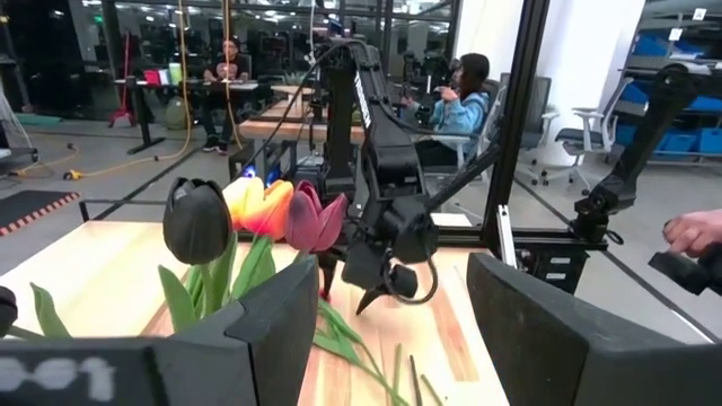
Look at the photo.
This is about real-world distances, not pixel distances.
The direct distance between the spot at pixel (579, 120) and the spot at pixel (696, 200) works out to 1.43 m.
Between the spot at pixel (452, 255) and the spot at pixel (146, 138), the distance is 4.32 m.
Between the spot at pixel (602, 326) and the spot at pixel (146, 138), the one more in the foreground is the spot at pixel (602, 326).
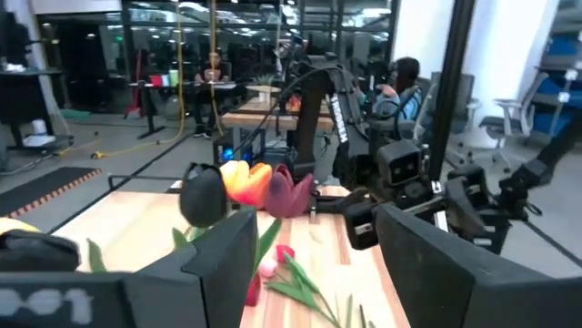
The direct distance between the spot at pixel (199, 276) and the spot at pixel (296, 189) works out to 0.20 m.
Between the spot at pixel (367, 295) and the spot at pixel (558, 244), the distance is 2.48 m.
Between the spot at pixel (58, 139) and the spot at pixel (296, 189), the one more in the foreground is the spot at pixel (296, 189).
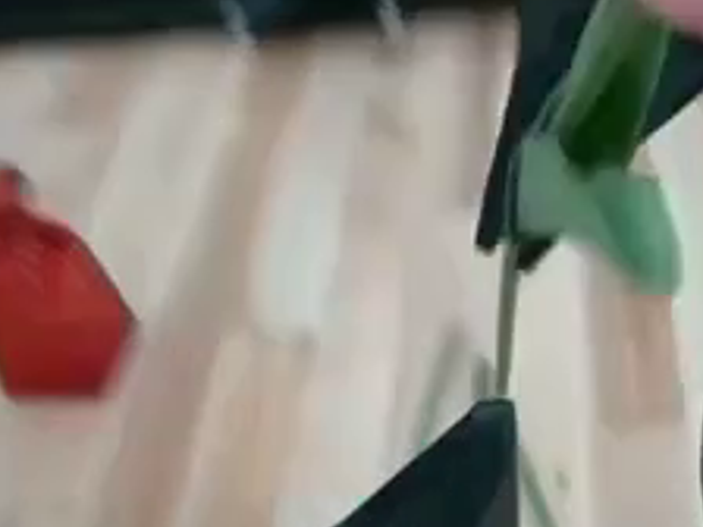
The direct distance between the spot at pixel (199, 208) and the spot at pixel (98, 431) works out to 0.16 m.
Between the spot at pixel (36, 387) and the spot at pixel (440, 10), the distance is 0.39 m.
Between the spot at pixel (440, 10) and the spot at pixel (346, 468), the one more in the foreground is the spot at pixel (346, 468).
